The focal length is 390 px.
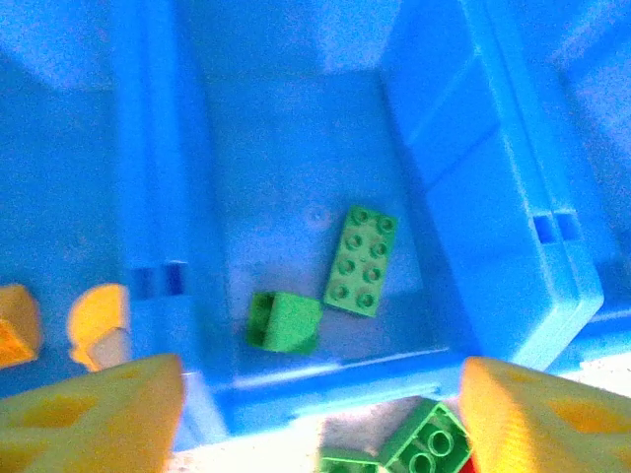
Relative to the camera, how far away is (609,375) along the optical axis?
25.4cm

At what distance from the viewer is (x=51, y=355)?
21.4cm

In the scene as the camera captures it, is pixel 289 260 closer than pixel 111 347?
No

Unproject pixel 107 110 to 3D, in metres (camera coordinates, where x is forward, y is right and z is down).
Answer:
(0.249, -0.136, -0.082)

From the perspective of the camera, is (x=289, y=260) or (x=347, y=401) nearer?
(x=347, y=401)

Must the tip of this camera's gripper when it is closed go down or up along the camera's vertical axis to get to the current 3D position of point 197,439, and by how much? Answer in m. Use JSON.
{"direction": "down", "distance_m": 0.050}

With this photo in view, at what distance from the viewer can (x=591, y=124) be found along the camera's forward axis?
0.901ft

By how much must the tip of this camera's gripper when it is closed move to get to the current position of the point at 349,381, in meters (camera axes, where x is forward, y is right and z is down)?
(0.099, 0.016, 0.039)

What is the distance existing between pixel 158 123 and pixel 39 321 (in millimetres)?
153

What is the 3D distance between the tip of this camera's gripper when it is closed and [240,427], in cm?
10.2

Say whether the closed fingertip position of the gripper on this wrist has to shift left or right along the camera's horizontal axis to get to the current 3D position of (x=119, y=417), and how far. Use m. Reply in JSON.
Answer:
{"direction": "left", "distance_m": 0.035}

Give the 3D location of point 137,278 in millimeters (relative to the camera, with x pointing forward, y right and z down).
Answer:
(128, -60, 14)

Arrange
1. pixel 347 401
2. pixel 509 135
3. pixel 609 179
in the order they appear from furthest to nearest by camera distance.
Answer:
pixel 609 179 > pixel 347 401 > pixel 509 135

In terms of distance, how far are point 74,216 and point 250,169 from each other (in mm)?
112

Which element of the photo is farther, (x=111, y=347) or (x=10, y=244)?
(x=10, y=244)

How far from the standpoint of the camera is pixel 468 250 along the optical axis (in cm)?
19.3

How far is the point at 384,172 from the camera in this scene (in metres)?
0.265

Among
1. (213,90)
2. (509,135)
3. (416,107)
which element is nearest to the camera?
(509,135)

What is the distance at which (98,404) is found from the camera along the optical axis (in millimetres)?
67

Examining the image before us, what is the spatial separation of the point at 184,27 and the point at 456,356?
0.731ft

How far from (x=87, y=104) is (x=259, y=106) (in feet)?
0.367

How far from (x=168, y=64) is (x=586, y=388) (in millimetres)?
166

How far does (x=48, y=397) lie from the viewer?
0.069m

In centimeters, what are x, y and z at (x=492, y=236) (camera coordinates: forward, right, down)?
(17.2, 8.0, 0.0)

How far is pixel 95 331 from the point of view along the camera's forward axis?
19.4 cm

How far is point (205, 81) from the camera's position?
24.7 centimetres

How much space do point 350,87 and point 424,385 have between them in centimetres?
20.1
